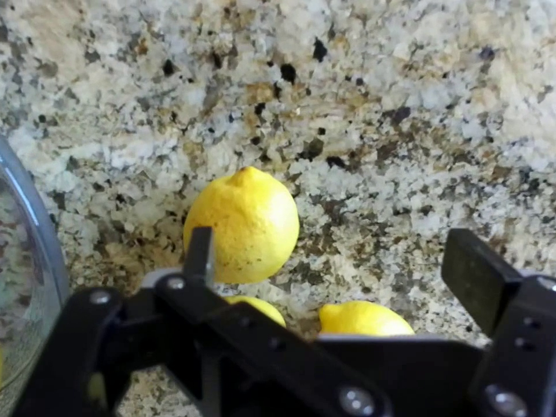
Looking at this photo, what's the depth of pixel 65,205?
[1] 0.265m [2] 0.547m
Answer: 1
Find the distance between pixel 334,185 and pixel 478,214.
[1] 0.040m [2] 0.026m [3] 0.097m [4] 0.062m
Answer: 3
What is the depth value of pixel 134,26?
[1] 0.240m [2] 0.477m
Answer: 1
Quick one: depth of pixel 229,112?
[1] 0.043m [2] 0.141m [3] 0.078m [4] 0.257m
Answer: 4
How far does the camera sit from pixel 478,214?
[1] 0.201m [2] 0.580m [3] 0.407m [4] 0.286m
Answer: 4
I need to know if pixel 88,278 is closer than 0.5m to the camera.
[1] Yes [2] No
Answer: 1
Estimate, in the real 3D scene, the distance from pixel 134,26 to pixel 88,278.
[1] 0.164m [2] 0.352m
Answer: 1
